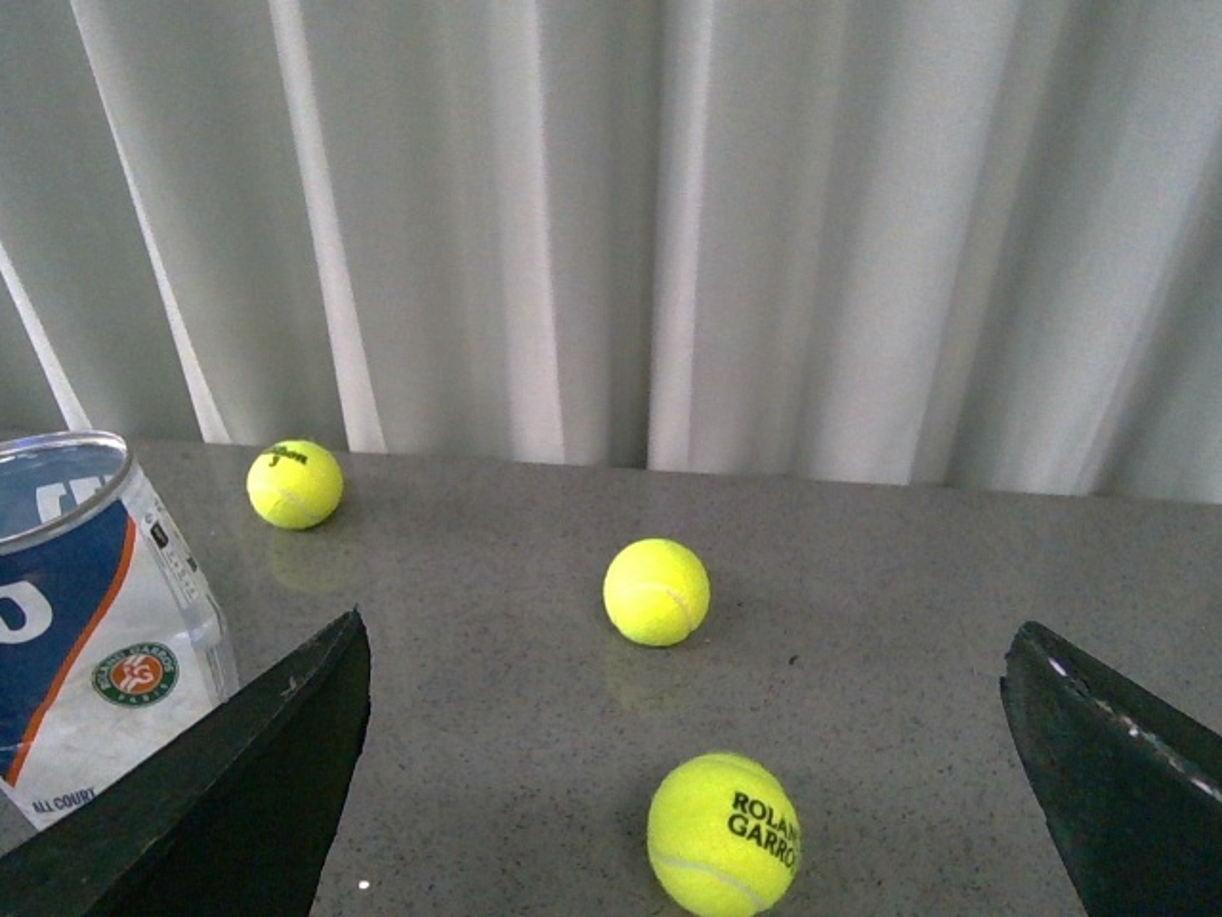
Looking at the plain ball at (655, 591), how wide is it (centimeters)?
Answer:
6.7 cm wide.
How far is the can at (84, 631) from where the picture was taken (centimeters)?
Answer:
23.6 cm.
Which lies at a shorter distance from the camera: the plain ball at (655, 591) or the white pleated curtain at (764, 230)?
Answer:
Closer: the plain ball
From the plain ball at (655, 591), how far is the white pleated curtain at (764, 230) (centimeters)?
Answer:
Straight line: 30.1 cm.
